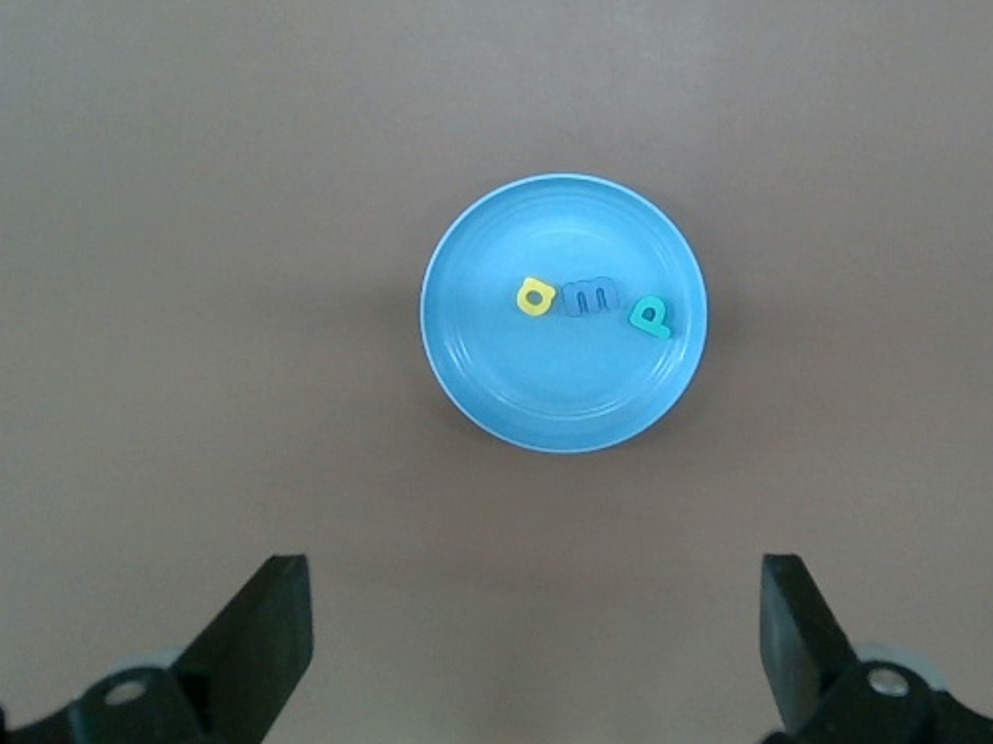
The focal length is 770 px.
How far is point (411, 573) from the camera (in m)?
0.584
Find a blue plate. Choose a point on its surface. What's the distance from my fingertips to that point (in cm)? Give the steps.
Where the fingertips would meet: at (538, 572), depth: about 16.4 cm
Blue plate: at (569, 377), depth: about 55.3 cm
Ahead = object depth - fingertip depth = 55.3 - 16.4 = 38.9 cm
Right of the fingertips: about -0.2 cm
Down from the fingertips: about 0.6 cm
Straight-line distance = sqrt(ahead^2 + right^2 + down^2) = sqrt(38.9^2 + (-0.2)^2 + 0.6^2) = 38.9 cm
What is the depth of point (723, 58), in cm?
52.1
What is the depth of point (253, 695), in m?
0.124
